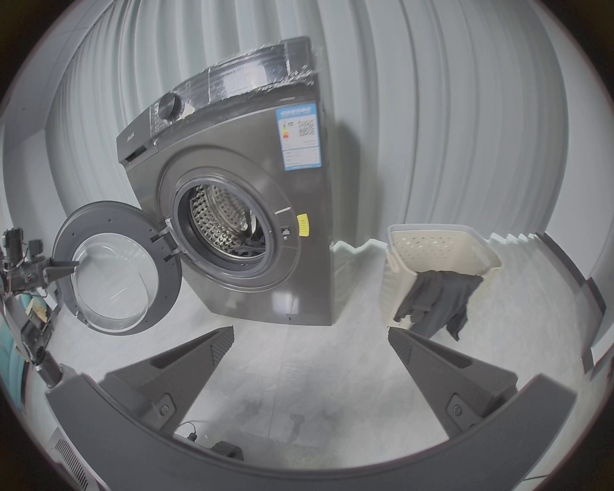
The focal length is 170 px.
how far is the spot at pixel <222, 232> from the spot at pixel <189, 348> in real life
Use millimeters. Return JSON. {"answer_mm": 666}
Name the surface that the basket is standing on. A pale, light grey floor
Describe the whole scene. A dark grey front-loading washing machine stands with its round door open, in front of pale curtains. To its right is a cream plastic basket with dark fabric hanging over its edge. The dark jaws of a gripper reach in from the bottom, and part of some other equipment shows at the left edge.
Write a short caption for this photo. Open washing machine beside a laundry basket
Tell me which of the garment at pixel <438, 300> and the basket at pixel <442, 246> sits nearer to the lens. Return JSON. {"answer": "garment"}
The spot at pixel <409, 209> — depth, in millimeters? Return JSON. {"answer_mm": 888}
